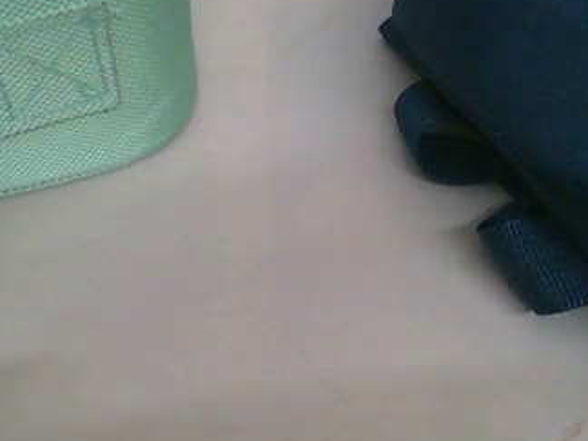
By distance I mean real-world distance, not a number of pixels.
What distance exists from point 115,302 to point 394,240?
3.10 inches

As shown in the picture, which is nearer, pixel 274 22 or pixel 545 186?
pixel 545 186

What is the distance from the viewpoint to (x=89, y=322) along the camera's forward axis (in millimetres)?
184

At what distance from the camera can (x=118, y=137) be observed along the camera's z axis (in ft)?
0.69

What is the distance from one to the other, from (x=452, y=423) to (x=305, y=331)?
4.1 cm

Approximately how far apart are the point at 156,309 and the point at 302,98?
9.4 cm

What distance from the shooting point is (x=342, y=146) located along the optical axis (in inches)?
8.97

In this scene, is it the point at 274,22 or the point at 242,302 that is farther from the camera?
the point at 274,22

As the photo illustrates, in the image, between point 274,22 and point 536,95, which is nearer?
point 536,95

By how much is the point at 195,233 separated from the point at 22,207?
0.06m

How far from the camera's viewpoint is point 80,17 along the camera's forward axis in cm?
17.6

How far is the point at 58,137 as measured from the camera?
0.20 metres

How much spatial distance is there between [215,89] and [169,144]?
1.21 inches

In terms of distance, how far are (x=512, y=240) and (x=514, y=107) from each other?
0.107 feet

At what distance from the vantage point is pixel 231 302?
189 mm

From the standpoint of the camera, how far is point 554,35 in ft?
0.57

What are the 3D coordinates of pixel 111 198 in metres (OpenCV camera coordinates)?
(-0.056, -0.007, 0.212)

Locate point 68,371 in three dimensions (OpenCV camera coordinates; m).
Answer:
(-0.057, 0.038, 0.174)

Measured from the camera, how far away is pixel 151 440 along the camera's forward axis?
16.3 centimetres

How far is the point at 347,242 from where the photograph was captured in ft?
0.67

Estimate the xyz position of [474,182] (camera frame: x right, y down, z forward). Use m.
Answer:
(0.051, -0.011, 0.214)
